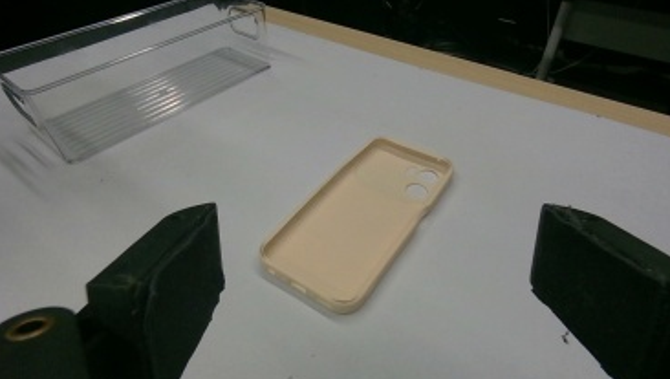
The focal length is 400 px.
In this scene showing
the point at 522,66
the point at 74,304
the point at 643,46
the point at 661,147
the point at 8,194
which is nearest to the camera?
the point at 74,304

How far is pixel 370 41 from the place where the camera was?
0.599 meters

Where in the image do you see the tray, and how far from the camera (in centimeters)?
(127, 66), 36.4 centimeters

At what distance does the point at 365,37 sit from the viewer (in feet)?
1.992

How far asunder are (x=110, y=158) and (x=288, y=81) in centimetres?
20.6

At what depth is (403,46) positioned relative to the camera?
23.09 inches

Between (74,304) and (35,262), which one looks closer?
(74,304)

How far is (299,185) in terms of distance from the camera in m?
0.333

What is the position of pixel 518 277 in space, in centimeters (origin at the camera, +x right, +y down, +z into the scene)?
(12.2, 5.8, 26.0)

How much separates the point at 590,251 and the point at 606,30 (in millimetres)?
1738

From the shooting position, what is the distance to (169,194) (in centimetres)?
32.8

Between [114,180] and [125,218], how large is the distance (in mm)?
53

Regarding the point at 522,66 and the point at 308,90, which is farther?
the point at 522,66

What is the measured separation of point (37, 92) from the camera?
31.8 centimetres

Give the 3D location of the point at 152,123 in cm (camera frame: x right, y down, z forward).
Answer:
(-18.5, -6.7, 40.8)

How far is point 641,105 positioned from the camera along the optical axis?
5.253 ft

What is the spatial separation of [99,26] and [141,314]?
455mm

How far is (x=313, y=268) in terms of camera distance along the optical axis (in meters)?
0.270
